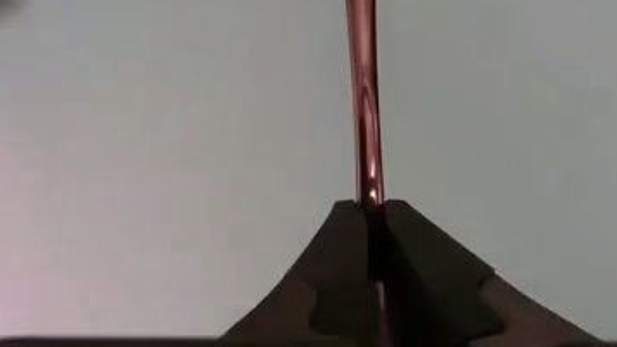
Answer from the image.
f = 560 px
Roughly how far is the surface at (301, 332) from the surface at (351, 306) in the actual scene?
~0.8 centimeters

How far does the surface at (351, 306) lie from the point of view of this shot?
~6.6 centimeters

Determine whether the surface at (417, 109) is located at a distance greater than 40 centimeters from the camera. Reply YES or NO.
NO

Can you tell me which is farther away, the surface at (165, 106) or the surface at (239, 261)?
the surface at (165, 106)

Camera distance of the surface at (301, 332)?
~6.0 centimeters

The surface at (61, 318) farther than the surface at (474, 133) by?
~8.9 centimeters

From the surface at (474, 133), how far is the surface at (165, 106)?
~16.6 centimeters

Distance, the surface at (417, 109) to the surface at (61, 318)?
~21.1 centimeters

